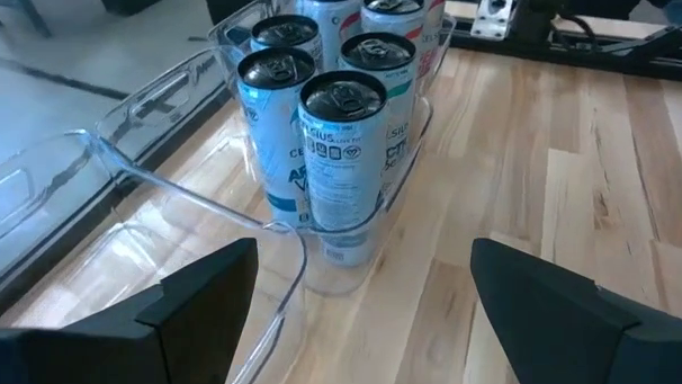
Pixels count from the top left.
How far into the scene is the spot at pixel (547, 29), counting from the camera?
It's 0.525 m away.

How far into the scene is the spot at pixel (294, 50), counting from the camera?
It's 0.250 m away.

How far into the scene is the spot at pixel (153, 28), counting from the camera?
It's 2.685 m away.

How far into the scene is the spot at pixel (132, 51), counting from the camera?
It's 2.473 m away.

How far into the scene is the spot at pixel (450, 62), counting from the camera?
It's 0.548 m away.

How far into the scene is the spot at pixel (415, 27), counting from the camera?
It's 0.298 m away.

